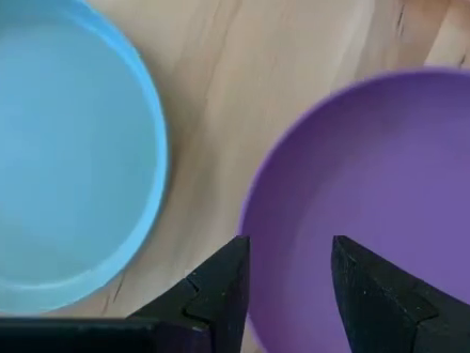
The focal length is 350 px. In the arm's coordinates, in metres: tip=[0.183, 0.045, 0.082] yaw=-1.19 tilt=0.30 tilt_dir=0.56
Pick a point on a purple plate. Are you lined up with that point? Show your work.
Purple plate: pixel (434, 166)
Spot straight below the gripper: (291, 217)
Offset right in the picture ~ 0.082 m
Offset up in the picture ~ 0.028 m
Picture right, in the arm's axes = (cos(yaw), sin(yaw)) = (cos(-1.19), sin(-1.19)) = (0.372, -0.928)
Picture up, in the arm's axes = (-sin(yaw), cos(yaw)) = (0.928, 0.372)
Move = offset right * picture right + offset up * picture up = 0.082 * (0.372, -0.928) + 0.028 * (0.928, 0.372) = (0.056, -0.066) m
Goal = tip + move = (0.183, 0.045) + (0.056, -0.066) = (0.239, -0.021) m
Length of the move = sqrt(0.056**2 + (-0.066)**2) = 0.087 m
Lined up (within 0.02 m)? 0.087 >= 0.02, so no
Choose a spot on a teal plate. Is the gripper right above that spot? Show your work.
Teal plate: pixel (44, 147)
Spot straight below the gripper: (291, 217)
Offset right in the picture ~ -0.146 m
Offset up in the picture ~ 0.041 m
Picture right, in the arm's axes = (cos(yaw), sin(yaw)) = (cos(-1.19), sin(-1.19)) = (0.372, -0.928)
Picture up, in the arm's axes = (-sin(yaw), cos(yaw)) = (0.928, 0.372)
Move = offset right * picture right + offset up * picture up = -0.146 * (0.372, -0.928) + 0.041 * (0.928, 0.372) = (-0.016, 0.151) m
Goal = tip + move = (0.183, 0.045) + (-0.016, 0.151) = (0.167, 0.196) m
Length of the move = sqrt((-0.016)**2 + 0.151**2) = 0.152 m
Lined up (within 0.02 m)? 0.152 >= 0.02, so no
